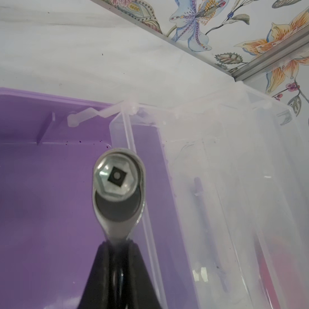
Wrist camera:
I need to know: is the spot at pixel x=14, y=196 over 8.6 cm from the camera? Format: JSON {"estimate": true}
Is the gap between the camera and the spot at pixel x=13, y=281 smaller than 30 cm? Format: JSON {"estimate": true}
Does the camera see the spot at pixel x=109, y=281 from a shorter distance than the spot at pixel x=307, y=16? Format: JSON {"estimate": true}
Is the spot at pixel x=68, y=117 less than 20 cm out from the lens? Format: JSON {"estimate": true}
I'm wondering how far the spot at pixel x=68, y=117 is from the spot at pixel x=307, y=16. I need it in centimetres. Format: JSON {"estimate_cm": 61.8}
